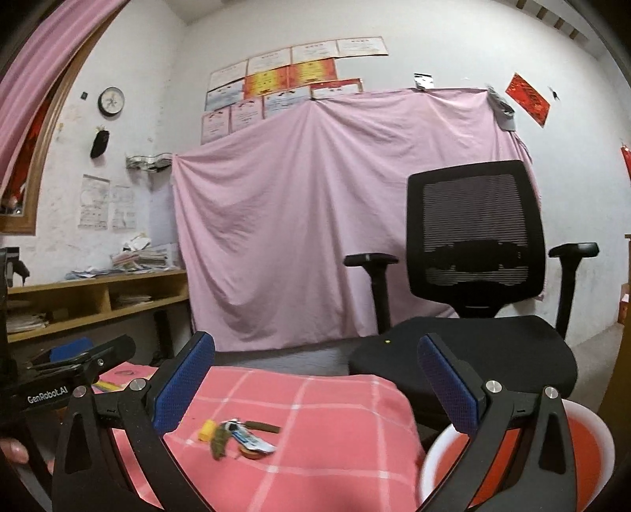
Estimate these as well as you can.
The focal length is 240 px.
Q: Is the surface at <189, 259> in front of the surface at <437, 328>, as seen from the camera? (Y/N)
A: N
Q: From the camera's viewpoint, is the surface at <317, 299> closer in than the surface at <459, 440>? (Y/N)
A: N
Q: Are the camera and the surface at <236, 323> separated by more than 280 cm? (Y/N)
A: N
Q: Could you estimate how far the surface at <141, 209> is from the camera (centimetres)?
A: about 118.7 cm
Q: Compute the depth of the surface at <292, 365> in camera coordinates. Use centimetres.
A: about 110.8 cm
